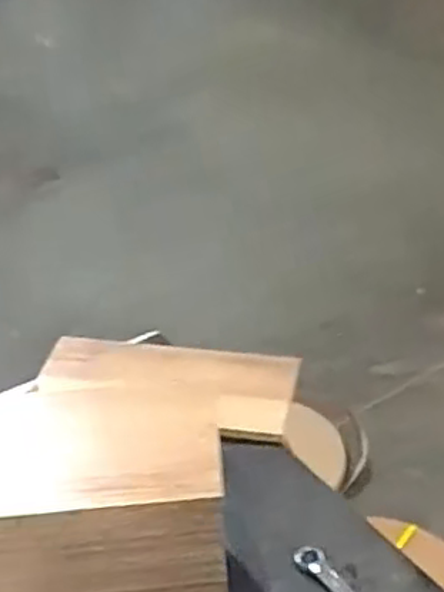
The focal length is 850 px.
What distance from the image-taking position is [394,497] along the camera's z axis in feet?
6.408

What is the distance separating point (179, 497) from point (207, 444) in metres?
0.048

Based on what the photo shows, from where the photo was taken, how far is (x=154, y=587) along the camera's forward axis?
2.116ft

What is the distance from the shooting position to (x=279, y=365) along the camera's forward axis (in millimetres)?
1003

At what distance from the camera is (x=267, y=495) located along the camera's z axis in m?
0.858

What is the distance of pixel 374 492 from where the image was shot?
1.964 metres

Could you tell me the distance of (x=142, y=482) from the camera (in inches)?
23.69

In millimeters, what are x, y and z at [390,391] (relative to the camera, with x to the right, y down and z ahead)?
(449, 255, 2235)

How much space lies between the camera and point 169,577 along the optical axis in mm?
639

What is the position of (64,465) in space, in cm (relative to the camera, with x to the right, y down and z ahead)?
(-11.4, 12.4, 61.7)

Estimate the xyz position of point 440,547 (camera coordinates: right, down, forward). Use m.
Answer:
(0.451, 0.519, 1.700)

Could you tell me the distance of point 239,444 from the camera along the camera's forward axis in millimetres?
919

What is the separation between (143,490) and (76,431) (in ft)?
0.255

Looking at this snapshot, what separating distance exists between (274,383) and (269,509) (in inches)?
7.14

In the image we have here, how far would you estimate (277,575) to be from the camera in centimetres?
77.9

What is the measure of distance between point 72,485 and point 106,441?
4.6 cm

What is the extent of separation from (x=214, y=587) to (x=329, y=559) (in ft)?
0.575

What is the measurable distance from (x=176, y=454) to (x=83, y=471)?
2.67 inches

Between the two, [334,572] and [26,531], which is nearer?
[26,531]
